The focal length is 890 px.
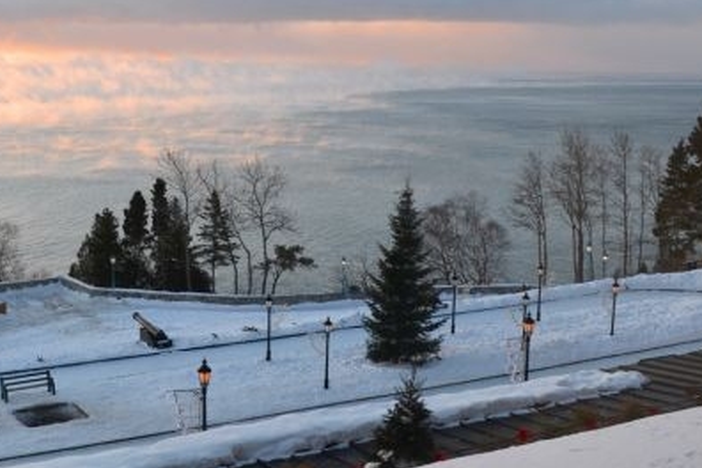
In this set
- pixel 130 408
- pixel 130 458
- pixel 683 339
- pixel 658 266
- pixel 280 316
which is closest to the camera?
pixel 130 458

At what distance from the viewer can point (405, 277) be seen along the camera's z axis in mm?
23761

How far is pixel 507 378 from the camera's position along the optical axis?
2290 centimetres

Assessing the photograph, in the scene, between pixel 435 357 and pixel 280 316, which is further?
pixel 280 316

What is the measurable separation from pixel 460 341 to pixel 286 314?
314 inches

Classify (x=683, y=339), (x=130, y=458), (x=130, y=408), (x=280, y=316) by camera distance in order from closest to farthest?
(x=130, y=458)
(x=130, y=408)
(x=683, y=339)
(x=280, y=316)

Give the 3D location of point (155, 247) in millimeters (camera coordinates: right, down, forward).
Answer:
(-11427, 788, 51135)

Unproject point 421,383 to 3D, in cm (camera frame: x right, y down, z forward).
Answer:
(166, 362, 2192)

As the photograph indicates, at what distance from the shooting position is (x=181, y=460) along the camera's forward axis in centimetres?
1327

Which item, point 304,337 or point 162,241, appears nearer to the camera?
point 304,337

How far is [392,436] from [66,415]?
32.3ft

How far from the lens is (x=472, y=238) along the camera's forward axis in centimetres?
5854

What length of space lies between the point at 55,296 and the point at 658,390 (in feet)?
86.0

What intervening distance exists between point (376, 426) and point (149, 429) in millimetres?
6511

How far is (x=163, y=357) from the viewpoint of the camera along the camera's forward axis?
979 inches

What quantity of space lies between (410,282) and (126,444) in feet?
28.7

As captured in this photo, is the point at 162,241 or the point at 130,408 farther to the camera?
the point at 162,241

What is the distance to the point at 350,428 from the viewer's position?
1485 cm

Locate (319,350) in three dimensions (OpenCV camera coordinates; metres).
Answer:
(-0.89, 3.26, 25.13)

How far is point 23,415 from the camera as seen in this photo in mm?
20010

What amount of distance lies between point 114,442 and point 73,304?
58.5ft

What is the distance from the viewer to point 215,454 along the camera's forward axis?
13.6m

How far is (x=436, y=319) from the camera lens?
93.9 ft
